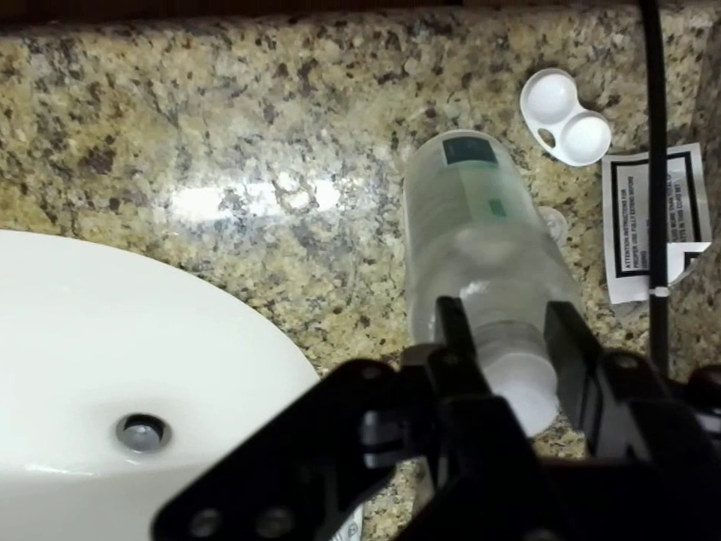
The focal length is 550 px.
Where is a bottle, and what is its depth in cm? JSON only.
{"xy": [483, 258], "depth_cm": 19.1}
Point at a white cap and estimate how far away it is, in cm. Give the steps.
Position in the image: (510, 343)
Edges: (501, 323), (539, 432)
Size in pixels = √((539 − 501)² + (432 − 323)²) = 115 px
Actual size ≈ 3.3 cm
Depth = focal length × actual size ÷ size in pixels = 550 × 3.3 ÷ 115 = 15.8 cm
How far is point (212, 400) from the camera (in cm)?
39.4
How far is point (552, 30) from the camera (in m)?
0.291
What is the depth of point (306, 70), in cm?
28.9
